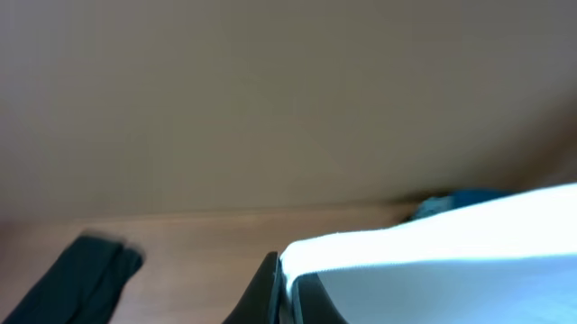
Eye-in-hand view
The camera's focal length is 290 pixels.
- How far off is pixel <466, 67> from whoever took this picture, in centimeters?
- It's 56.4 cm away.
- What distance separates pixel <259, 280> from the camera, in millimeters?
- Pixel <259, 280> sits about 73 mm away.
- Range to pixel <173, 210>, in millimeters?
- Pixel <173, 210> sits about 734 mm away.
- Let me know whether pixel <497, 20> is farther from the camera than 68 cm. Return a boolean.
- false
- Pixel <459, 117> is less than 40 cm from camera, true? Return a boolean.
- false
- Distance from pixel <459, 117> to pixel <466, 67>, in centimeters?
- Just about 13.2 cm.
